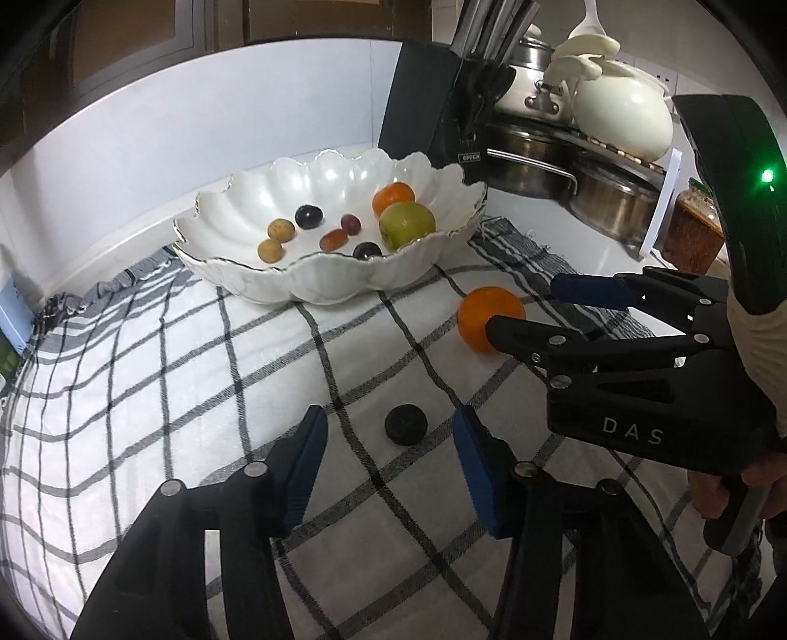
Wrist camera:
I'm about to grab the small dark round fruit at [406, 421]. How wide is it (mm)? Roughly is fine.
approx. 22 millimetres
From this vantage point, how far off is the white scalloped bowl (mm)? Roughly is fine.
approx. 260 millimetres
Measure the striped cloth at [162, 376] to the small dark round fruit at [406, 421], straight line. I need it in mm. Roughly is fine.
approx. 182 millimetres
